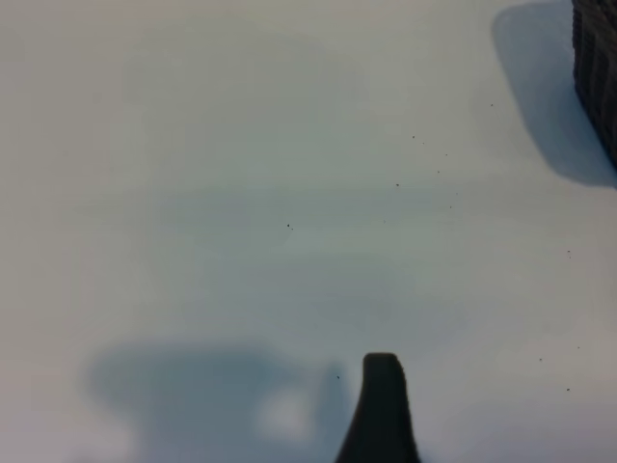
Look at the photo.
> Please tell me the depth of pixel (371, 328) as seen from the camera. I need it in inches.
~13.3 inches.
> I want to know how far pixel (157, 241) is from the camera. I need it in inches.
~14.9 inches.
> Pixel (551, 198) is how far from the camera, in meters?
~0.383 meters.
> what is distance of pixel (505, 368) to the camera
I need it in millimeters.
~320 millimeters.
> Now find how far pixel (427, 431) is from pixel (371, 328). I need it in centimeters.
~7.1 centimeters.
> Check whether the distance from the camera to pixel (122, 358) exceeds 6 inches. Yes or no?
Yes.
